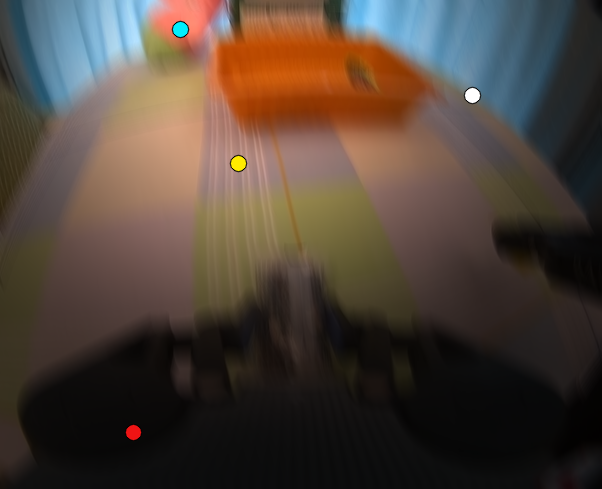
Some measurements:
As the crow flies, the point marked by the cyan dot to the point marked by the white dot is 59 centimetres.
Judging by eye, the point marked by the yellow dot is 26 centimetres from the camera.
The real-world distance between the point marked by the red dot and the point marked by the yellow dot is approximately 25 centimetres.
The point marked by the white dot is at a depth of 44 centimetres.
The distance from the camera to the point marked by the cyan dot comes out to 38 centimetres.
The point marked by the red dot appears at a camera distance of 4 centimetres.
